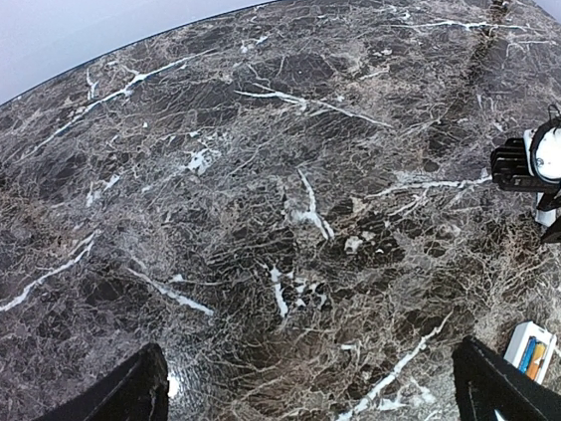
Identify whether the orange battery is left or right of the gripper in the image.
Right!
